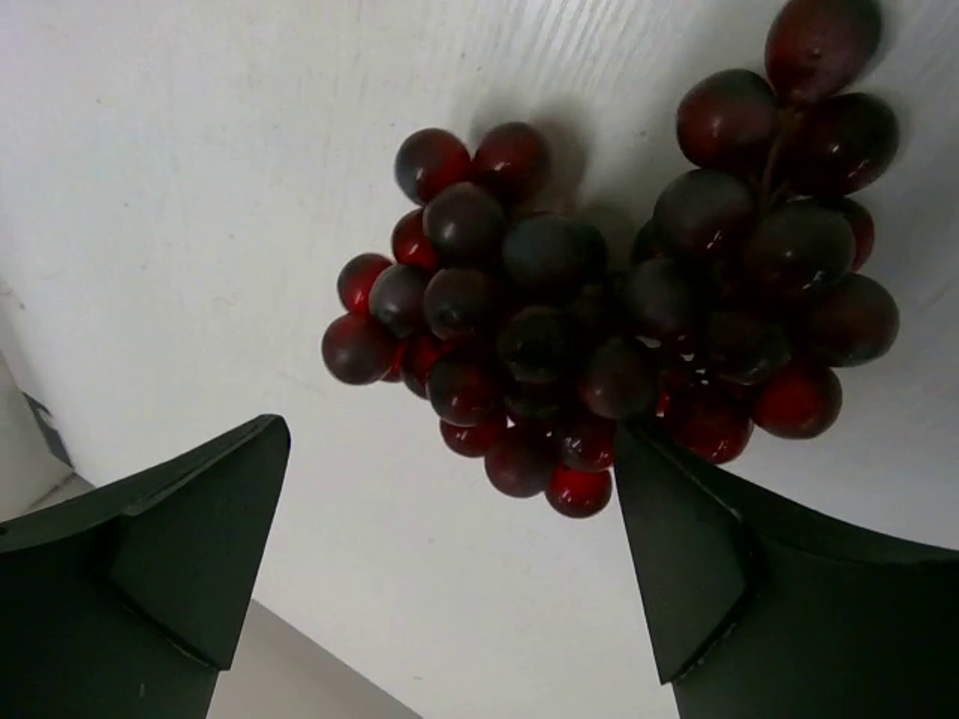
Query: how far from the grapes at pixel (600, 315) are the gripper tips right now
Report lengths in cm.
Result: 4.8 centimeters
